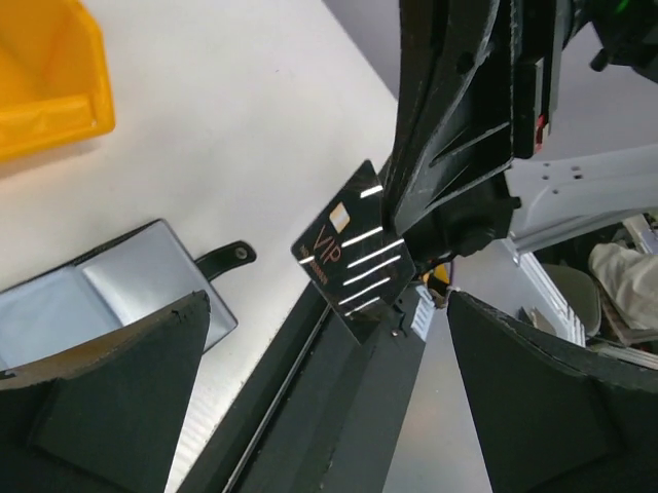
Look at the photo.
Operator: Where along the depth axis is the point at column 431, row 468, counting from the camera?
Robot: ~41.7 cm
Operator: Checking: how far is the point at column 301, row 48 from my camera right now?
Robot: ~53.4 cm
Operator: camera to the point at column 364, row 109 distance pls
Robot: ~58.9 cm
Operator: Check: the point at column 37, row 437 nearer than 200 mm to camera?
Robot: yes
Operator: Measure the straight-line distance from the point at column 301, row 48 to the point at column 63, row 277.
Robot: ~42.6 cm
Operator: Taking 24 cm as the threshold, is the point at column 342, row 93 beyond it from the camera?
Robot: yes
